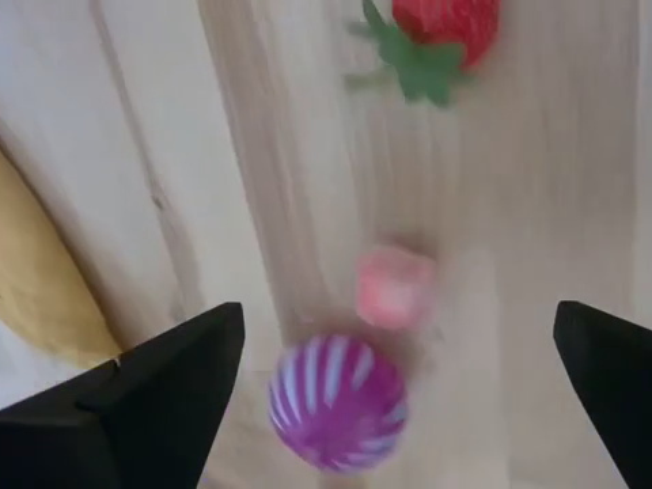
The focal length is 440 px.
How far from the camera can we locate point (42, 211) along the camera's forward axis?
22.1 cm

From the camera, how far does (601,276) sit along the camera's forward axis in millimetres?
143

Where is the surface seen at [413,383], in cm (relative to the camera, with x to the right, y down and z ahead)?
(3.8, 6.0, 18.5)

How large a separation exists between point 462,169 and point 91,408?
127 millimetres

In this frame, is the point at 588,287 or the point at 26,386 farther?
the point at 26,386

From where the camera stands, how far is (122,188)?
202 millimetres

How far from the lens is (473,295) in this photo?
162mm

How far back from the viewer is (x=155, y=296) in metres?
0.218

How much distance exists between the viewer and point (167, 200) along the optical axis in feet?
0.644

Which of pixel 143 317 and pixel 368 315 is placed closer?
pixel 368 315

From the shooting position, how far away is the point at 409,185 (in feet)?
0.514

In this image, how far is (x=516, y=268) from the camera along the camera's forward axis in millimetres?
153

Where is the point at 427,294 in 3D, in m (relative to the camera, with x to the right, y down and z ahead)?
(0.037, 0.018, 0.156)

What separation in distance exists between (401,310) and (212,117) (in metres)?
0.103

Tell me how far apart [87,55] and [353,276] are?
5.49 inches

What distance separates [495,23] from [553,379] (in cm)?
12.8

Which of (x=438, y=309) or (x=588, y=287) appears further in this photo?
(x=438, y=309)
